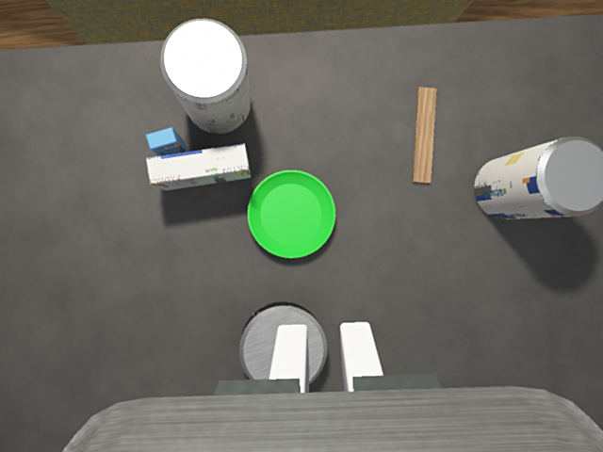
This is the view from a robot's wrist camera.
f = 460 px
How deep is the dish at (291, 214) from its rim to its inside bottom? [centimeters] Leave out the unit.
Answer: 1.2
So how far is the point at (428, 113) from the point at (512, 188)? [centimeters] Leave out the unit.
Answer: 12.5
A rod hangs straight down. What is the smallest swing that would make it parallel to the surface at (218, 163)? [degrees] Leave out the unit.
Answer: 90
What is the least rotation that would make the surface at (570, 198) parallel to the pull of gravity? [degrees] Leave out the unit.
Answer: 90
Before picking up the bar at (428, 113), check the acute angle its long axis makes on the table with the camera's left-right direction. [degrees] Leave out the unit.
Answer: 86
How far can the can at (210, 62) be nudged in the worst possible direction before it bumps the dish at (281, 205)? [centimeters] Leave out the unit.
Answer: 6.0
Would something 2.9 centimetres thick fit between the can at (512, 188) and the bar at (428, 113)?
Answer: yes
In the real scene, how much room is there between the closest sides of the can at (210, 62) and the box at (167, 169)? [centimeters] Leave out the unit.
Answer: 2.5
